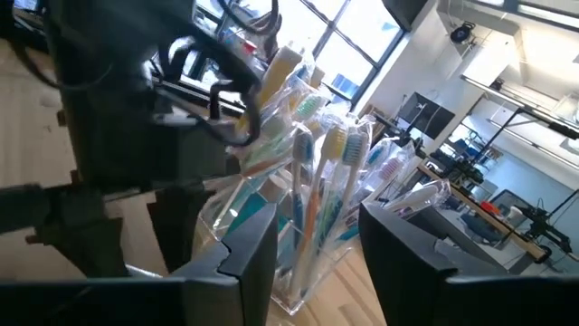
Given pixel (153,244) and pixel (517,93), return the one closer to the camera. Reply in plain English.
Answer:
Pixel (153,244), I think.
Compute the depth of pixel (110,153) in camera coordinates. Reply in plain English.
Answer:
The camera is 0.17 meters from pixel (110,153).
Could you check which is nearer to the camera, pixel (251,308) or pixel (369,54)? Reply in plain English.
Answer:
Pixel (251,308), it seems.
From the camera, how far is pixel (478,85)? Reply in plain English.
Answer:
Close to 4.70 meters.
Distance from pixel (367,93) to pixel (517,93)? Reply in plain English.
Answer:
Around 2.33 meters, point to point.
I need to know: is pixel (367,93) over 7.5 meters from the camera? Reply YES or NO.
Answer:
NO
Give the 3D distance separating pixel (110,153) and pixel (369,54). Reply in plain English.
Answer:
My estimate is 5.00 meters.
